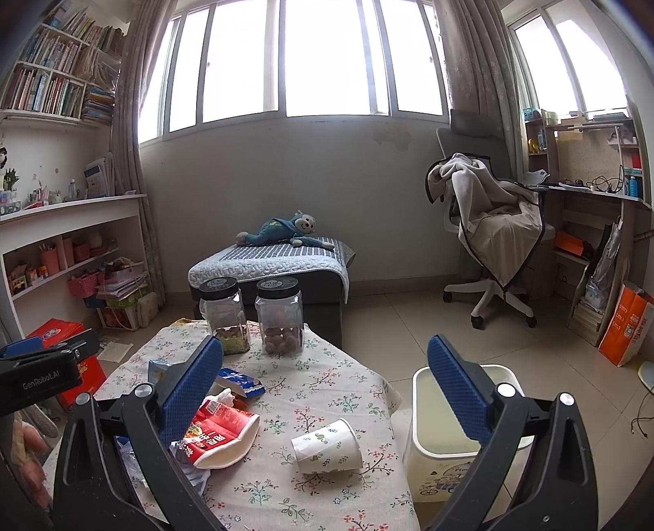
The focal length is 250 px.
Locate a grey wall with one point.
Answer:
[286, 180]

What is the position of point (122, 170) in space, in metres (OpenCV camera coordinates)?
(-1.218, -0.571, 1.044)

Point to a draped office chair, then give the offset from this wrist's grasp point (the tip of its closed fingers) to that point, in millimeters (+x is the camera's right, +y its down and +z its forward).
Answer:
(495, 241), offset (658, -137, 702)

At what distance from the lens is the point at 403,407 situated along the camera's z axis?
65.3 cm

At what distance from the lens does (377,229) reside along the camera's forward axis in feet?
4.604

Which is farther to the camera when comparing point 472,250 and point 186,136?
point 186,136

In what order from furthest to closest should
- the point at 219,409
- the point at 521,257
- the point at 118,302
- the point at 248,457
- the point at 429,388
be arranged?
the point at 118,302
the point at 521,257
the point at 429,388
the point at 219,409
the point at 248,457

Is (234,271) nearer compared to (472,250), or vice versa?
(234,271)

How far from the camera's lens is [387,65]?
112.9 centimetres

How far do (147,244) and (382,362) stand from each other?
56.62 inches

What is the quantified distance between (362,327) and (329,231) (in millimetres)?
557

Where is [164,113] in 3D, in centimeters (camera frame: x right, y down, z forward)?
(-101.3, -95.9, 110.7)

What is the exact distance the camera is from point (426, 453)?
0.862 ft

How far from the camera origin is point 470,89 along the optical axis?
108.5cm

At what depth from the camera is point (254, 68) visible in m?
1.132

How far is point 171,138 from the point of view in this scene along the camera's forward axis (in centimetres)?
116.5

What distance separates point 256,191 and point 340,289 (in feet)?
2.667

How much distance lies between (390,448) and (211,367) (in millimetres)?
321

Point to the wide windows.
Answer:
(323, 61)

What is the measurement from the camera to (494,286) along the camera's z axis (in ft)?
3.676

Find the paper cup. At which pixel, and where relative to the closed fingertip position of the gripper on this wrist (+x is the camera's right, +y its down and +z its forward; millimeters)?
(327,446), offset (-1, 188, 128)

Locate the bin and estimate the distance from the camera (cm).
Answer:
(425, 462), 26.8 cm
